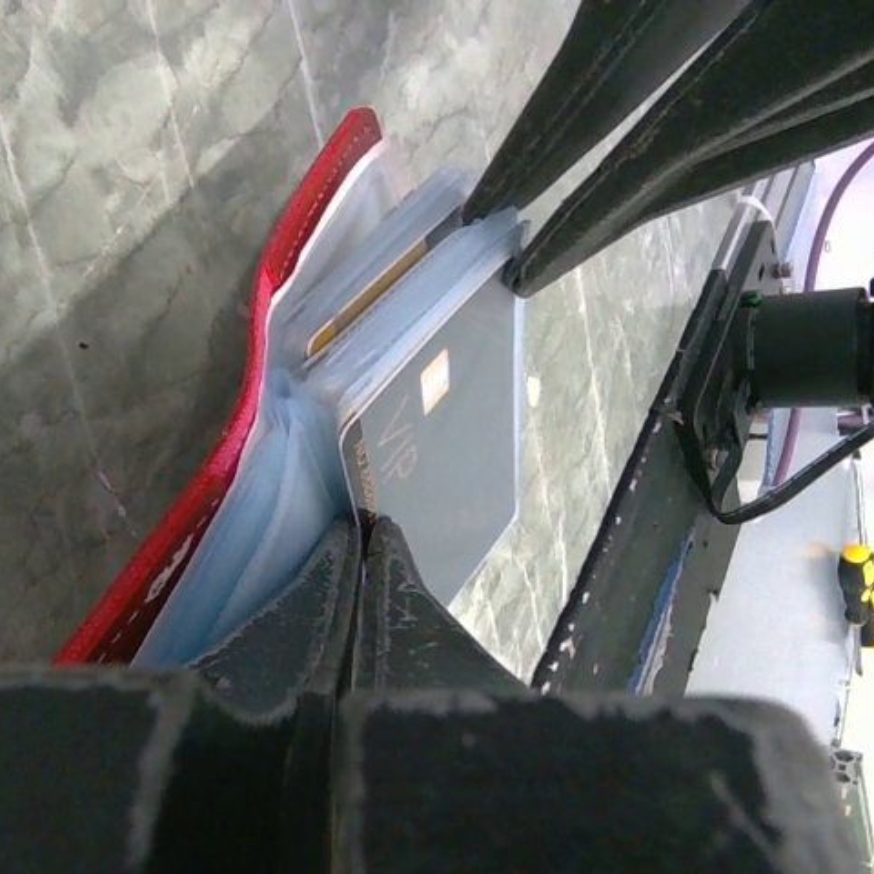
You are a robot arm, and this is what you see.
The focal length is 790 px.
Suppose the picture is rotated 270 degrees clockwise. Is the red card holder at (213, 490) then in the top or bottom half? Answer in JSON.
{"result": "bottom"}
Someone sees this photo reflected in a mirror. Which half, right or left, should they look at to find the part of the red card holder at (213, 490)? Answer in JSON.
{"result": "right"}
